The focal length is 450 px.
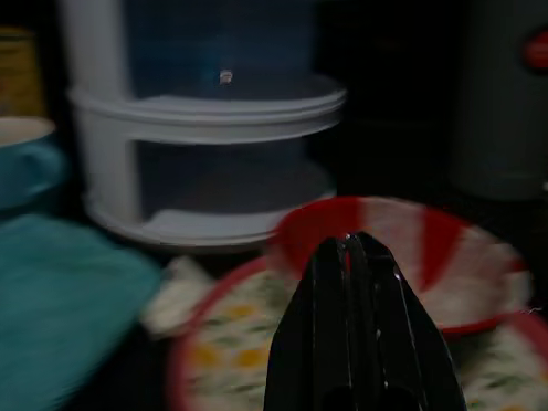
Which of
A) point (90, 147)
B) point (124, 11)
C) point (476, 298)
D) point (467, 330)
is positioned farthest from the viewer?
point (90, 147)

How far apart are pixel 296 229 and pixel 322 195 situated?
16.9 cm

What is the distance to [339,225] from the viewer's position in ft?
0.922

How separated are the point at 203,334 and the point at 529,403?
17.2 cm

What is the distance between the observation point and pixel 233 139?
0.316 metres

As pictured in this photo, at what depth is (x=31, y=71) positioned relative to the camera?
0.412 meters

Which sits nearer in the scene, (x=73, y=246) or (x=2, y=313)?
(x=2, y=313)

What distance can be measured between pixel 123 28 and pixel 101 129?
77mm

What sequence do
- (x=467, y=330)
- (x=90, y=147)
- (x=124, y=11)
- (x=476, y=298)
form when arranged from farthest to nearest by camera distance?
(x=90, y=147), (x=124, y=11), (x=476, y=298), (x=467, y=330)

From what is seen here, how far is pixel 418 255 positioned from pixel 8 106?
37.1 centimetres

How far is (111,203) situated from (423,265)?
0.238 metres

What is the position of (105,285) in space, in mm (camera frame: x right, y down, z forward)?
(-101, 48, 280)

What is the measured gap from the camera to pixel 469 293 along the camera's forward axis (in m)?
0.245

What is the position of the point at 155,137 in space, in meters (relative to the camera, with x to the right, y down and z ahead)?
(-0.081, -0.047, 0.315)

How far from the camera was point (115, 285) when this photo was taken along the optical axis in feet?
0.925

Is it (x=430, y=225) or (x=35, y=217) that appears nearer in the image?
(x=430, y=225)

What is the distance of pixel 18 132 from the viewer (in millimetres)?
390

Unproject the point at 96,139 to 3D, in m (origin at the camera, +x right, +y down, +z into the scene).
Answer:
(-0.131, -0.049, 0.342)

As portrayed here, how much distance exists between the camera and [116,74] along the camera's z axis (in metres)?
0.306

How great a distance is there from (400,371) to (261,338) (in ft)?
0.658

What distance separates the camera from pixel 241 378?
23.2cm

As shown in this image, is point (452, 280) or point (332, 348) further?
point (452, 280)

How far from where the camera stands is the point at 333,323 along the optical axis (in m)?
0.076
